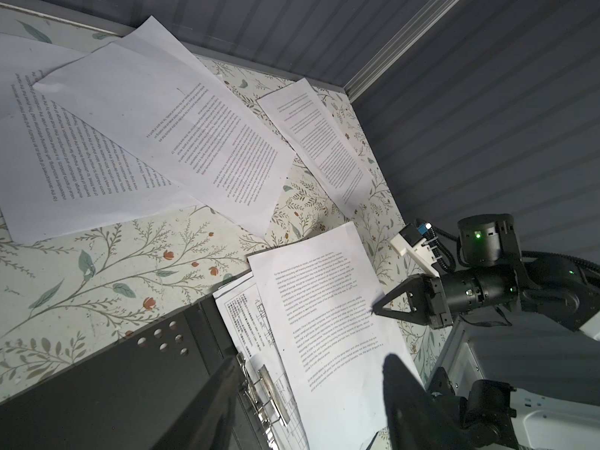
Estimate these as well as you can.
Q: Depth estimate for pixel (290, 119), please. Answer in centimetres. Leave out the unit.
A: 54.3
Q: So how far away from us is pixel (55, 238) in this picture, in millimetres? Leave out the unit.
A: 250
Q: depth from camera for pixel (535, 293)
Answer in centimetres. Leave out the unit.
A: 31.7
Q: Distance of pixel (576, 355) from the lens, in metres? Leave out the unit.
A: 0.568
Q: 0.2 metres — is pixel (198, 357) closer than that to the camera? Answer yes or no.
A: No
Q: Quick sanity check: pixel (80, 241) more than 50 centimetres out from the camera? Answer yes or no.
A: No
